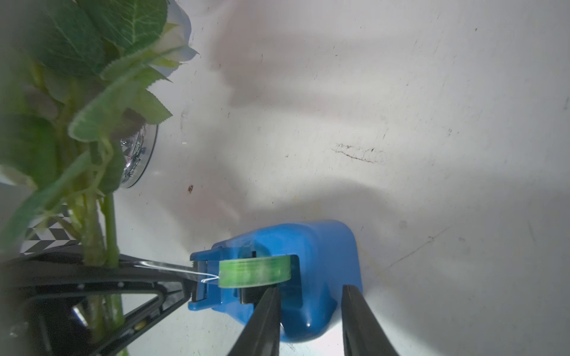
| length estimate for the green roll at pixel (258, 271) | 3.3cm |
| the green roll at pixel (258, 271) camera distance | 8.9cm |
